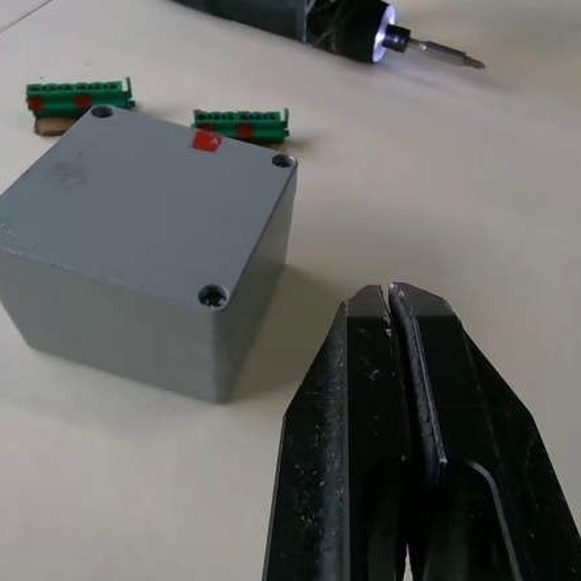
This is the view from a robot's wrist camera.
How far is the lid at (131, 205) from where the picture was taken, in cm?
15.6 cm.
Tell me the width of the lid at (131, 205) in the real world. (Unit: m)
0.076 m.
